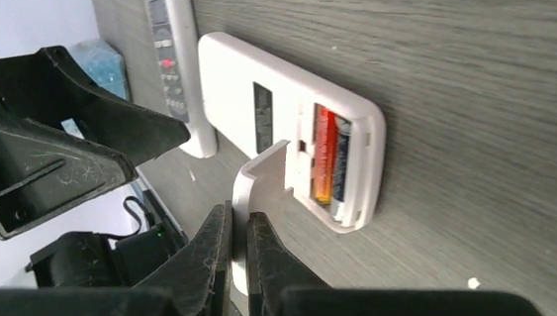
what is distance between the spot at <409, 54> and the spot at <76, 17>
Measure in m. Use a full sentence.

distance from the spot at <409, 54> to the spot at <76, 17> is roughly 0.62 meters

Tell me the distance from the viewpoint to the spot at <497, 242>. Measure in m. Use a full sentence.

Along the camera's viewing axis, the spot at <497, 242> is 0.13 meters out.

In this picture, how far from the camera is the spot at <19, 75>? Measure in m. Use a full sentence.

The camera is separated from the spot at <19, 75> by 0.27 meters.

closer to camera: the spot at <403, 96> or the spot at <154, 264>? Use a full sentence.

Of the spot at <403, 96> and the spot at <154, 264>, the lower depth value goes to the spot at <403, 96>.

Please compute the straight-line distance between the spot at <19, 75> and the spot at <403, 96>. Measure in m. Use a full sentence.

The spot at <19, 75> and the spot at <403, 96> sit about 0.24 meters from each other.

